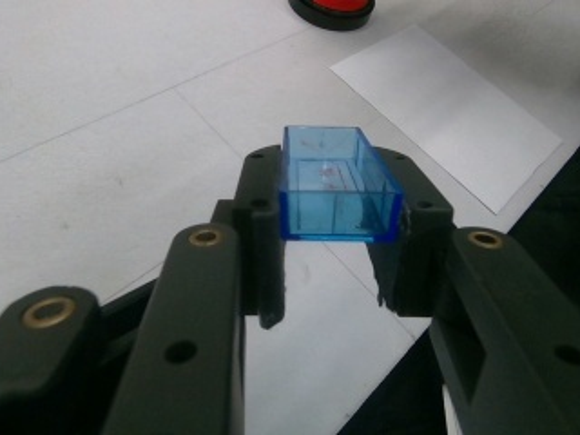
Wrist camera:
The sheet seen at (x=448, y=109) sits eleven inches from the camera.
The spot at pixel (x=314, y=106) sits ten inches from the camera.
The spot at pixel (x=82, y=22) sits ten inches from the camera.
